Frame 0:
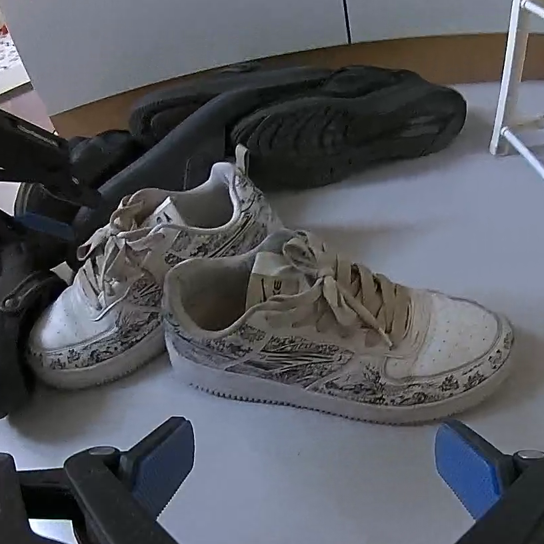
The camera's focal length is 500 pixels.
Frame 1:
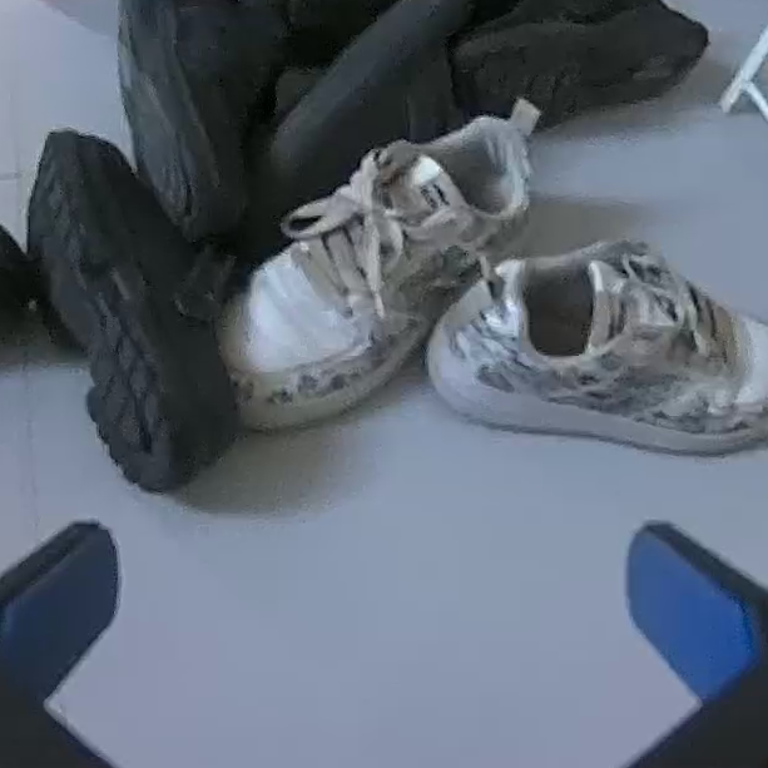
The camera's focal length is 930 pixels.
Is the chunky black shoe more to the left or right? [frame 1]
Left
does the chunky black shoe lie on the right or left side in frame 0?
Right
